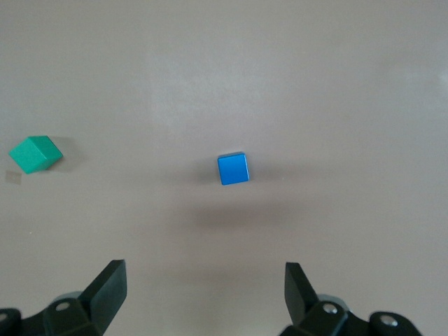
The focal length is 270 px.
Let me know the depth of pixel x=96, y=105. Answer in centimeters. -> 50
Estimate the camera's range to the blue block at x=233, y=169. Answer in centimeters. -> 48
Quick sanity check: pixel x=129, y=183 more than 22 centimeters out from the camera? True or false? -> true
